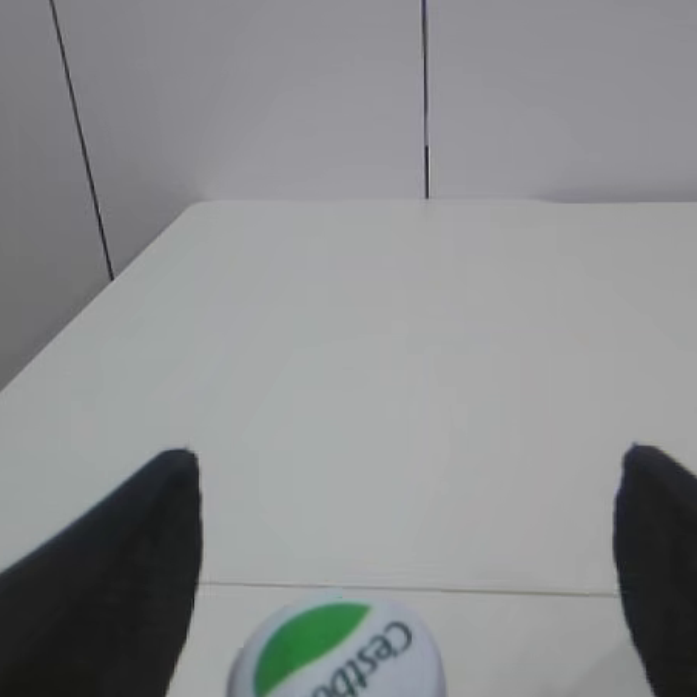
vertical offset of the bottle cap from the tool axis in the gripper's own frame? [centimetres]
down 1.6 centimetres
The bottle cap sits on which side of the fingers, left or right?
left
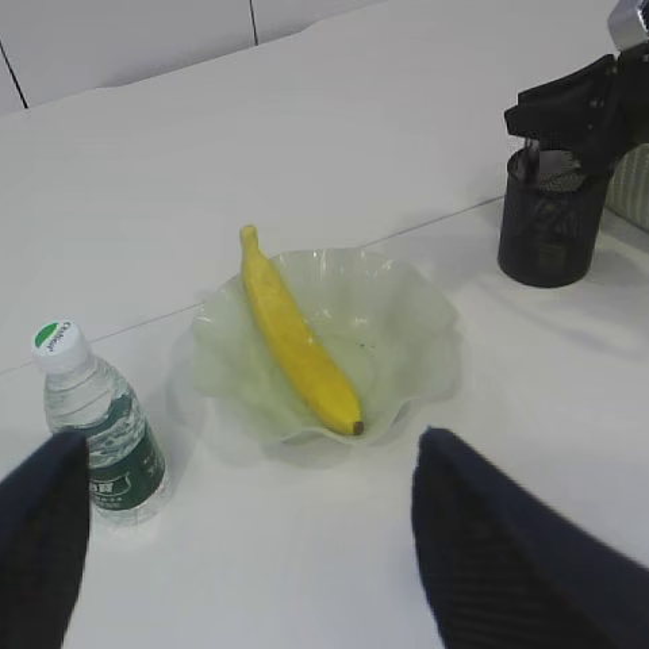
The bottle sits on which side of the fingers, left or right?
left
